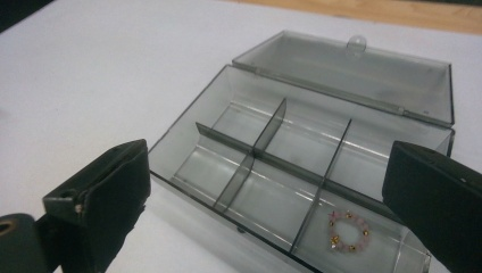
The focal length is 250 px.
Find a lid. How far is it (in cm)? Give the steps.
Pixel: (354, 76)
Opposite edges: (256, 45), (452, 96)
Span in the image = sqrt((452 - 256)^2 + (96 - 45)^2) = 203 px
Real span ≈ 20.7 cm
Distance from the camera = focal length * real span / span in the image = 250 * 20.7 / 203 = 25.5 cm
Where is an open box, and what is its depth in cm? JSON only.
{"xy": [273, 141], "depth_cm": 22.7}
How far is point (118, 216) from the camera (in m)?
0.068
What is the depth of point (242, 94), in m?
0.255
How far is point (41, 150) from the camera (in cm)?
26.7
